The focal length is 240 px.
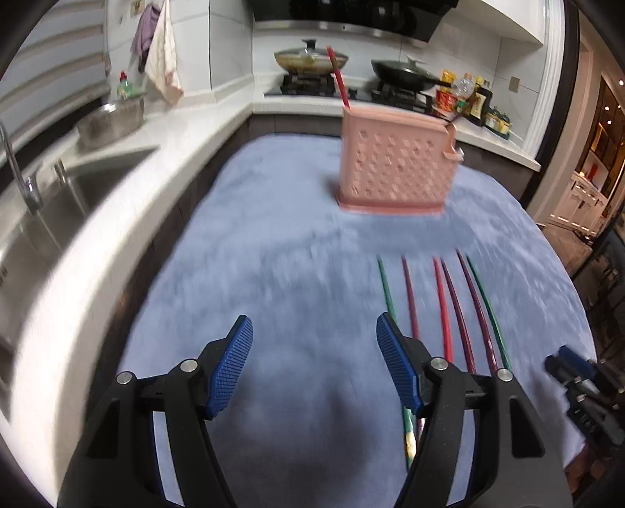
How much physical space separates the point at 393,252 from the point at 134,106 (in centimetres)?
76.6

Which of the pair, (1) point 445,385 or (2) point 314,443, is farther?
(2) point 314,443

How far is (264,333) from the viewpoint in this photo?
0.210 m

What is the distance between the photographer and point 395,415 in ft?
0.536

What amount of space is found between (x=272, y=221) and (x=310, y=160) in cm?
20.6

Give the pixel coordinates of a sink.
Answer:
(59, 203)

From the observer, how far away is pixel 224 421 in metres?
0.154

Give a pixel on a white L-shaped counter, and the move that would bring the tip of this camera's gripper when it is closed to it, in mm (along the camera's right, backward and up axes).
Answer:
(184, 133), offset (-300, -321, 315)

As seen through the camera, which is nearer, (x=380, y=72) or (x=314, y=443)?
(x=314, y=443)

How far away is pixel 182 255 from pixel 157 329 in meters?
0.108

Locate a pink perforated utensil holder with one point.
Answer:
(397, 166)

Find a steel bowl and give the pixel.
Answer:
[111,121]

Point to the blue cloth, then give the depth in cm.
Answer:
(274, 274), 25.8 cm

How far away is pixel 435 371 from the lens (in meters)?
0.067

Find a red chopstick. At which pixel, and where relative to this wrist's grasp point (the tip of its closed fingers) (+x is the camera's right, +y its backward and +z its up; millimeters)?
(339, 80), offset (36, -135, 271)

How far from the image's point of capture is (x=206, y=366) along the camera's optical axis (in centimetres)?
7.4

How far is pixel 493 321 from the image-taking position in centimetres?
22.0

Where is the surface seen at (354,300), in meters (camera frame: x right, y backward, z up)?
(0.043, -0.242, -0.048)

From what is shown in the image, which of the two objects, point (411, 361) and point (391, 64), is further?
point (391, 64)

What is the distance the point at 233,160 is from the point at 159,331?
40.3 cm

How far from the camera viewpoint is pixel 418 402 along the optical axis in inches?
2.34

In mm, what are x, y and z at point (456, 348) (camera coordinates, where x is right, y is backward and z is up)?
(149, -204, -99)

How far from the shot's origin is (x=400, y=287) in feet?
0.837
